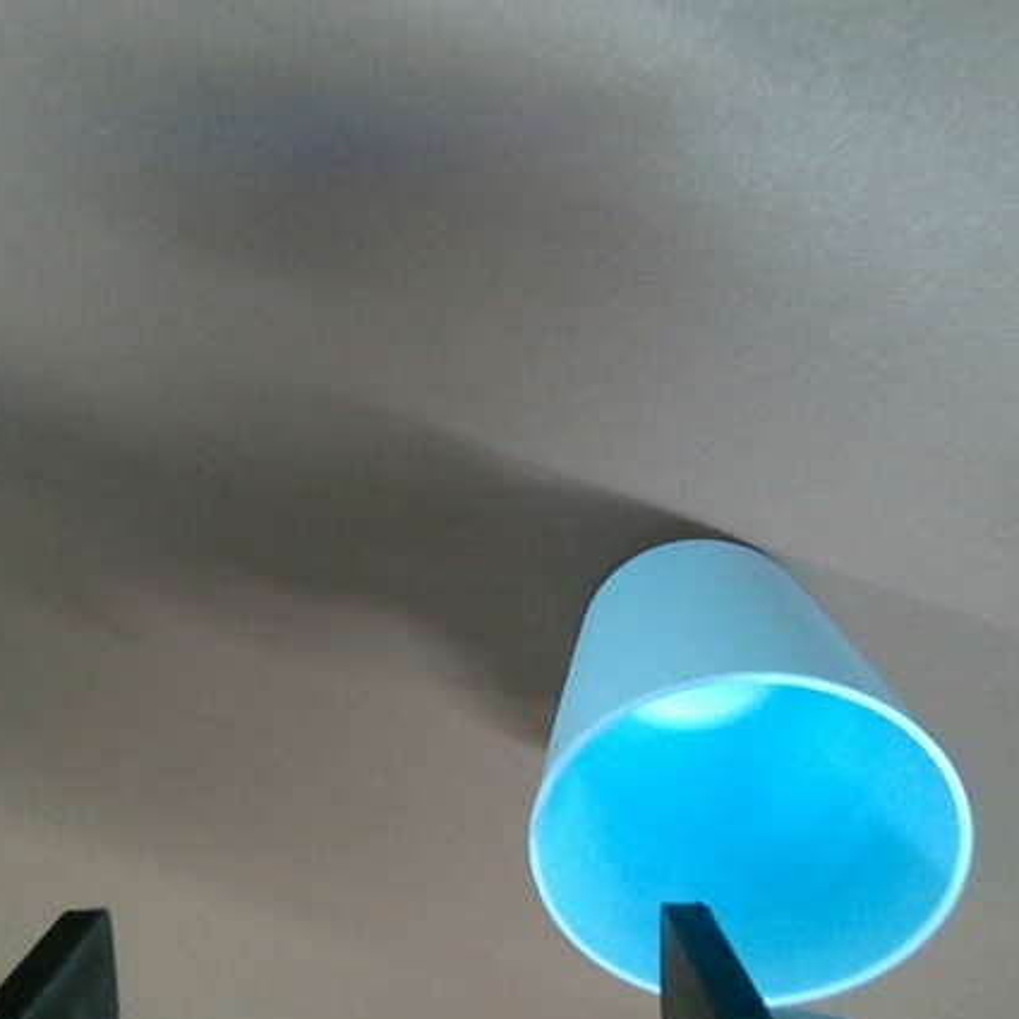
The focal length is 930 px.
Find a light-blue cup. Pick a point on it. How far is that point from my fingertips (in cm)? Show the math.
Where the fingertips would meet: pixel (390, 916), depth ≈ 16.4 cm
Light-blue cup: pixel (742, 773), depth ≈ 22.9 cm
Ahead = object depth - fingertip depth = 22.9 - 16.4 = 6.5 cm
Right of the fingertips ≈ 8.3 cm
Down from the fingertips ≈ -1.2 cm
Total distance = √(ahead² + right² + down²) = √(6.5² + 8.3² + (-1.2)²) = 10.6 cm
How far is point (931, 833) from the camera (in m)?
0.17
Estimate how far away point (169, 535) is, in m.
0.25
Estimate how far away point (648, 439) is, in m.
0.22
